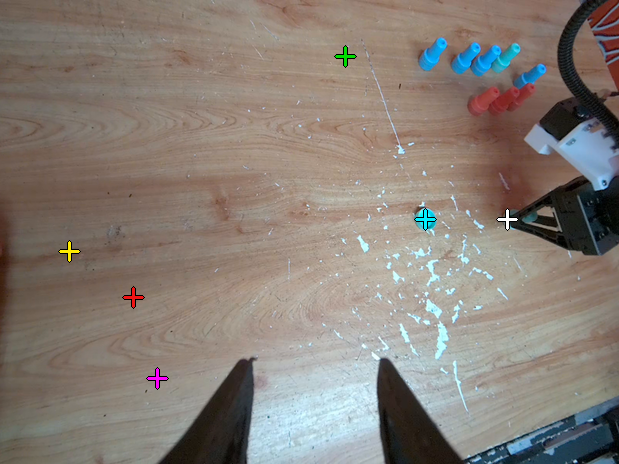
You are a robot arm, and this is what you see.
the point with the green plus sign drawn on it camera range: 37 centimeters
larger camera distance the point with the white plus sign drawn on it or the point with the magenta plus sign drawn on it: the point with the white plus sign drawn on it
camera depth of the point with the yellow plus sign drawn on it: 24 centimeters
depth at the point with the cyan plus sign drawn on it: 34 centimeters
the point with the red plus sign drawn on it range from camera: 25 centimeters
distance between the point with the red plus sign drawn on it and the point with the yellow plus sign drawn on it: 7 centimeters
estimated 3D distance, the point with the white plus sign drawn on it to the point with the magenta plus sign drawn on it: 46 centimeters
